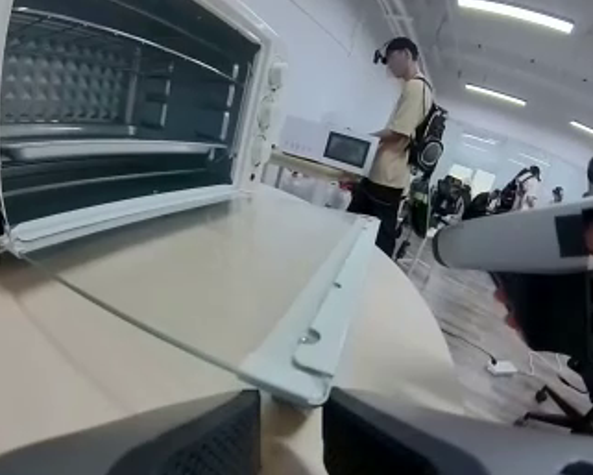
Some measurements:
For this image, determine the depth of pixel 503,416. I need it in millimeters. ~1070 millimeters
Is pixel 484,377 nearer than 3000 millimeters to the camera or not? yes
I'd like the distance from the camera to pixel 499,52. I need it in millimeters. ~3466 millimeters
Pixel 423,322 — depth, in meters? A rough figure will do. ~0.24 meters
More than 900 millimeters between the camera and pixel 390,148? yes
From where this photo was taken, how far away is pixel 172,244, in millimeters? ~263 millimeters
